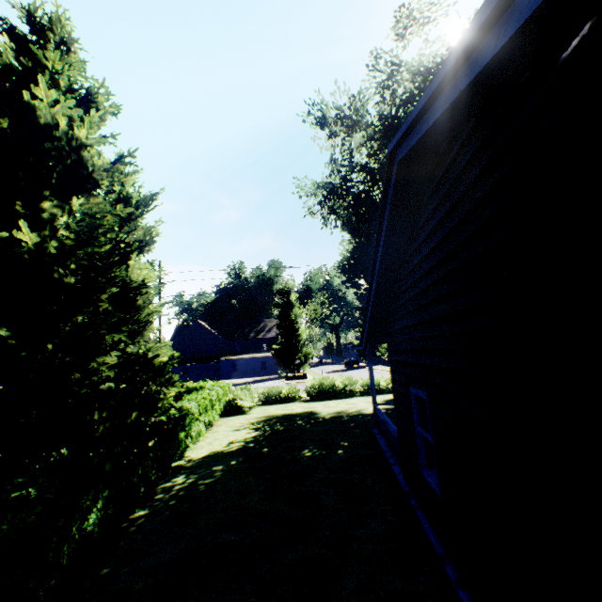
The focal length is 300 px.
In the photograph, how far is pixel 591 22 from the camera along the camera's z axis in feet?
5.19

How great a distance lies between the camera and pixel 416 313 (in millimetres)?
5172

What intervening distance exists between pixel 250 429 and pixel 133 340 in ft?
22.6

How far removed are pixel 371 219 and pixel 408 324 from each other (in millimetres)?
16127

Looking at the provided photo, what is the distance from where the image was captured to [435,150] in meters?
3.60

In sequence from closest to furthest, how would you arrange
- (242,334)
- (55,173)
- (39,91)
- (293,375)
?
(39,91) → (55,173) → (293,375) → (242,334)

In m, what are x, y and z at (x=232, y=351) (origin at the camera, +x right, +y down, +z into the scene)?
(-13.23, 9.76, 58.38)

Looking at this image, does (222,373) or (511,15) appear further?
(222,373)

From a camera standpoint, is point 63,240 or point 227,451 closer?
point 63,240

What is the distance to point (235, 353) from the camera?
189ft

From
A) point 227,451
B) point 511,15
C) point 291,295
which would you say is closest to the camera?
point 511,15

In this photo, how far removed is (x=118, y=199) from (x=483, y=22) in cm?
1307

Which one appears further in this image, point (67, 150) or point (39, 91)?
point (67, 150)

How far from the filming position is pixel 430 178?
13.0 ft

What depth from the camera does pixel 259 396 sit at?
22.4 meters

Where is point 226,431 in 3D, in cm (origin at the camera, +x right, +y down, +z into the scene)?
(-366, 638, 1475)

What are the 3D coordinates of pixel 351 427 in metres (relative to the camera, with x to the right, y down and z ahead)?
(2.28, 5.73, 13.63)

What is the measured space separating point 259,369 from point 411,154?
172 ft

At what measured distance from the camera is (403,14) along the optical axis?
59.9 feet

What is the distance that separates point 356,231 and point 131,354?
17053mm

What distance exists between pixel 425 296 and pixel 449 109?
286 centimetres

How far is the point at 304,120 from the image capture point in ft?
71.7

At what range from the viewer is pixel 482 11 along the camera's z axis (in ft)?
4.95
